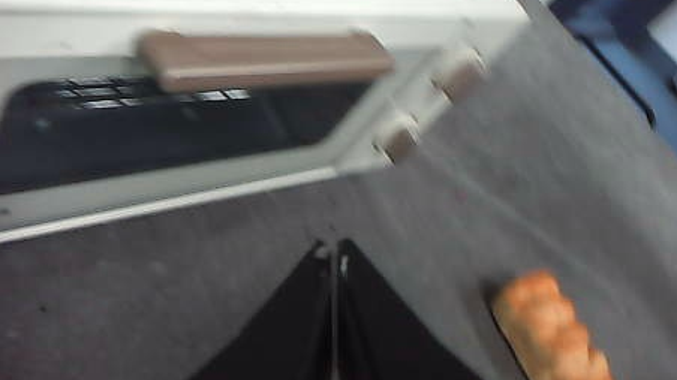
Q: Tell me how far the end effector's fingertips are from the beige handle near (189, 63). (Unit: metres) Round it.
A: 0.16 metres
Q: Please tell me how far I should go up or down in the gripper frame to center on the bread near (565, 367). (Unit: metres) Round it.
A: down by 0.29 metres
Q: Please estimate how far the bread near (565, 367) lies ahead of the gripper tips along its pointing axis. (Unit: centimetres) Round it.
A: 29 centimetres
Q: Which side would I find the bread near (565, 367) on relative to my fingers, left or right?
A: right
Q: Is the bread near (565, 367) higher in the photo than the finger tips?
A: no
